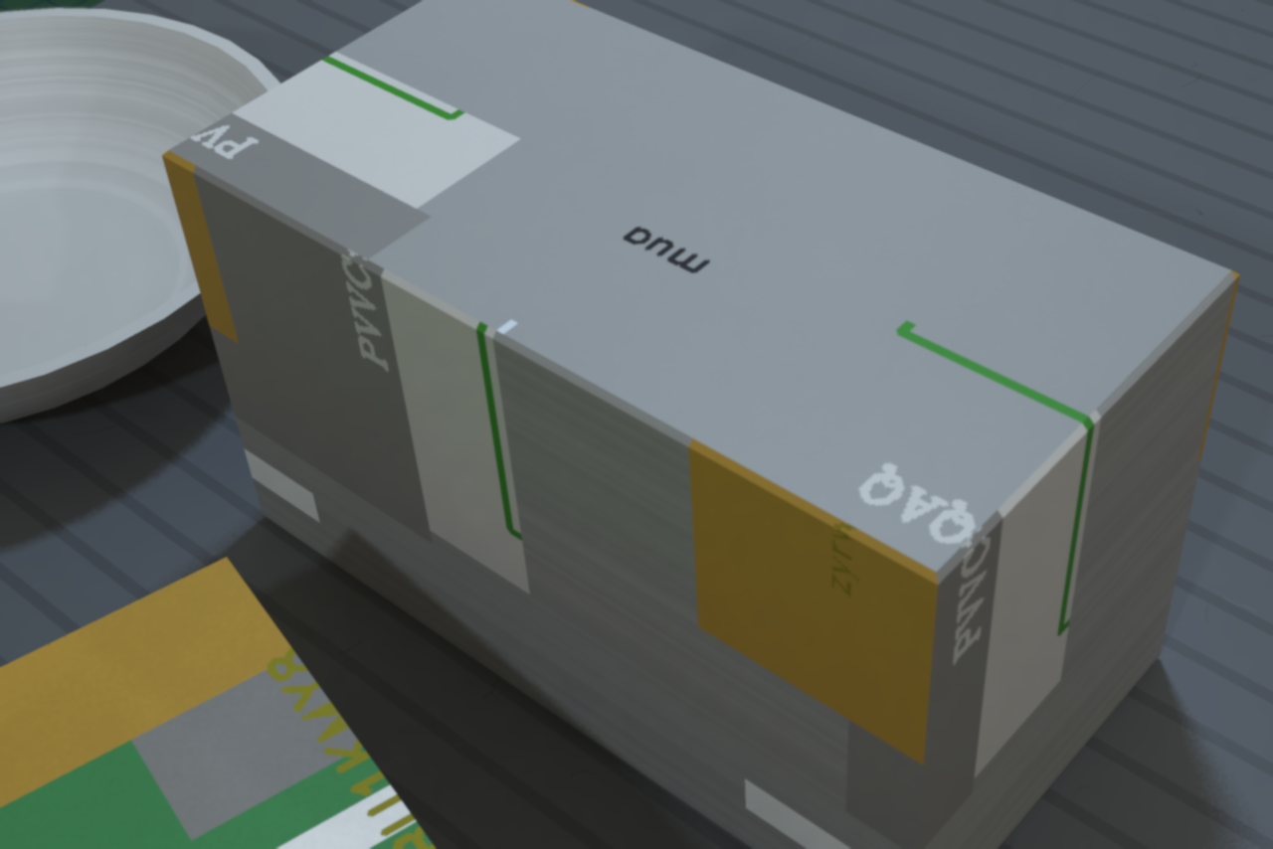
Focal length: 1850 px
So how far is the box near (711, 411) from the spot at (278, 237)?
around 0.072 m
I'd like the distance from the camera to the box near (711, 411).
around 0.215 m
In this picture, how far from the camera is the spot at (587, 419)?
around 0.224 m
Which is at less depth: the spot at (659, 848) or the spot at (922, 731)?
the spot at (922, 731)
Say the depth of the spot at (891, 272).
around 0.232 m
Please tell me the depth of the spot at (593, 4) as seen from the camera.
around 0.428 m
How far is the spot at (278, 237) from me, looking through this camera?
around 0.251 m
